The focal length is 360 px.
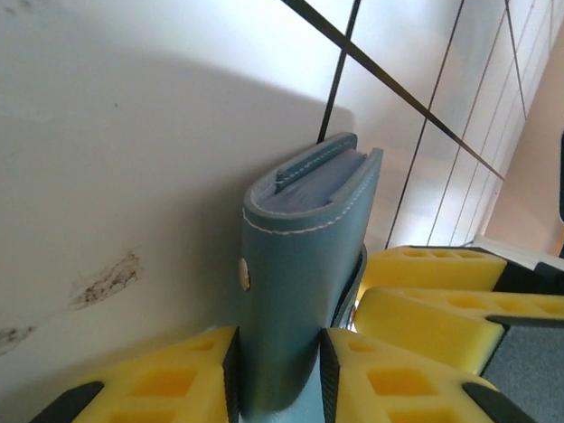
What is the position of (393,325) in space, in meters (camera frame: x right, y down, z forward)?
(0.034, 0.035, 0.108)

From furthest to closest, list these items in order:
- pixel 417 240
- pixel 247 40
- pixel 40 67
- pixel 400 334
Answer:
pixel 417 240 → pixel 400 334 → pixel 247 40 → pixel 40 67

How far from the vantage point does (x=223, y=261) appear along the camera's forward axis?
0.098 metres

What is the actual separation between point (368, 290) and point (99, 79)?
9.6 cm

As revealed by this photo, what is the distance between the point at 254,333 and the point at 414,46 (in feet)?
0.451

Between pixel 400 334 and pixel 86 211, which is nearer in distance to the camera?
pixel 86 211

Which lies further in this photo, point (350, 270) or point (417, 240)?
point (417, 240)

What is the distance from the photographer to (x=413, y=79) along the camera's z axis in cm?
16.3

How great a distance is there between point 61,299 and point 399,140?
0.153m

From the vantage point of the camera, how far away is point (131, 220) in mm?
72

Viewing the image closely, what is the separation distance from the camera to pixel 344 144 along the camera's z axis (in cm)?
12.1

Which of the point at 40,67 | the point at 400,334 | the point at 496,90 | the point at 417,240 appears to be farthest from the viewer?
the point at 496,90

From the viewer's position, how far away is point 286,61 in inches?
3.67

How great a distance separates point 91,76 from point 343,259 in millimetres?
67

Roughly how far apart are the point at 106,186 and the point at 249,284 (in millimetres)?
34

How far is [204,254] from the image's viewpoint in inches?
3.58

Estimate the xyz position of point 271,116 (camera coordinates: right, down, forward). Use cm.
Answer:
(-0.3, -2.5, 9.5)

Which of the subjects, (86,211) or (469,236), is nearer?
(86,211)

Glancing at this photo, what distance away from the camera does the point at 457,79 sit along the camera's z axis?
0.217 metres

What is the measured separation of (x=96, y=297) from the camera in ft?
0.231

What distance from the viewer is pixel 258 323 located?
0.256ft

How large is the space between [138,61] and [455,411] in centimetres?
7.9

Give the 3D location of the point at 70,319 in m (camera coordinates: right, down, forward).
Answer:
(-0.041, 0.021, 0.068)
